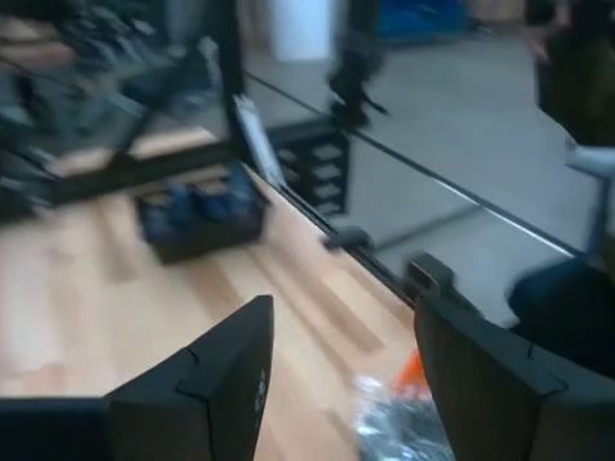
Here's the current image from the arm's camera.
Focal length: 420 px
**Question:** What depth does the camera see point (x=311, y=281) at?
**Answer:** 18.5 inches

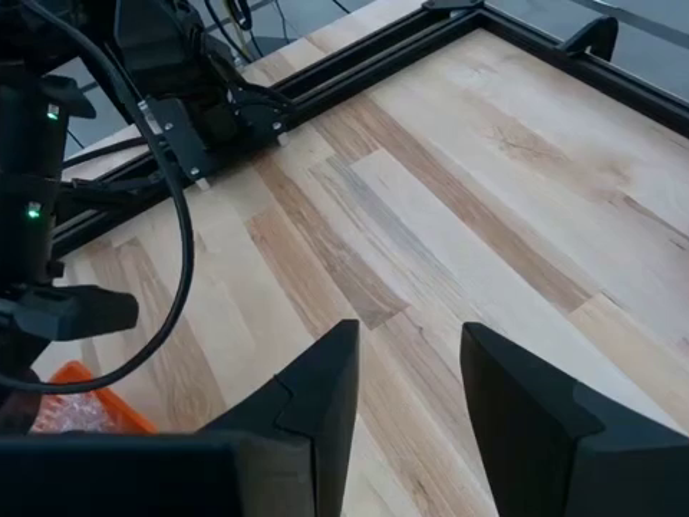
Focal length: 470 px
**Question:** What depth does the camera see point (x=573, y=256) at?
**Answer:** 15.4 inches

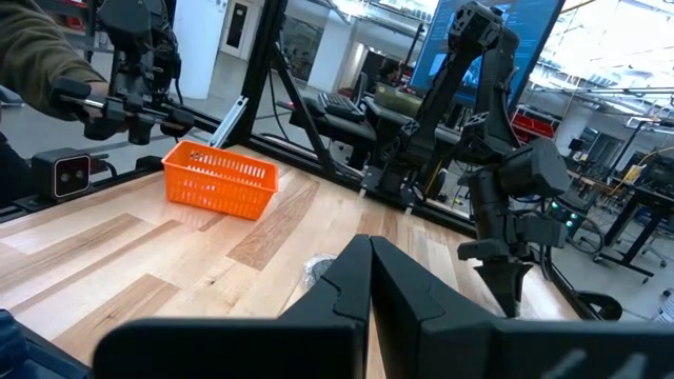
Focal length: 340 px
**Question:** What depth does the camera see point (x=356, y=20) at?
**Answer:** 179.5 inches

